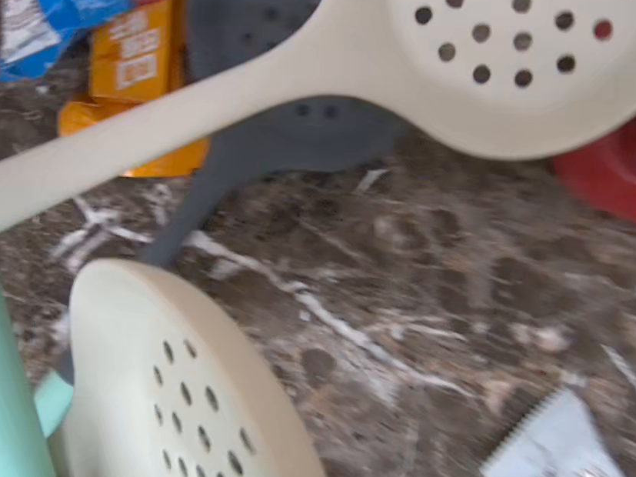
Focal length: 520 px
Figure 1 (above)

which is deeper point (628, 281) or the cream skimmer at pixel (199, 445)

point (628, 281)

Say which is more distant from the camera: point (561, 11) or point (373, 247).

point (373, 247)

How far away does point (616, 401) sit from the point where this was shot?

236 mm

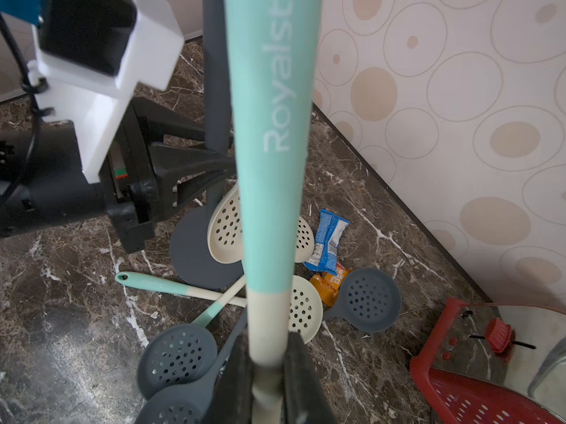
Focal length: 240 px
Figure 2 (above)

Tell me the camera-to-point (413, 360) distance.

424 mm

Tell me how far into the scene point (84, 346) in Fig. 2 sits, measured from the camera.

311 mm

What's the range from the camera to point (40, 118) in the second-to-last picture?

238 mm

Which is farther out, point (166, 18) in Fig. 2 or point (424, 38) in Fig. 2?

point (424, 38) in Fig. 2

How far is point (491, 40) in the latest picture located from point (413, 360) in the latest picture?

480 mm

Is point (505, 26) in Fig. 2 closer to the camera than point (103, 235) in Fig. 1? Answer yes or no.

no

